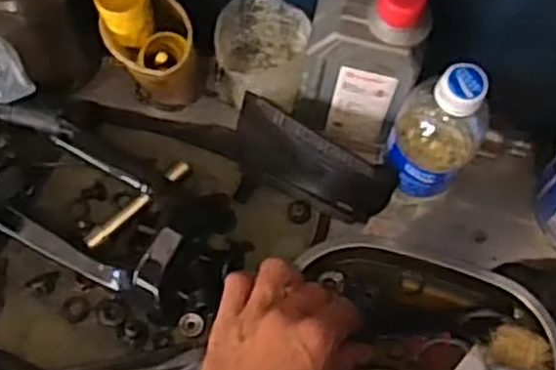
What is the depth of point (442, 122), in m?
0.534
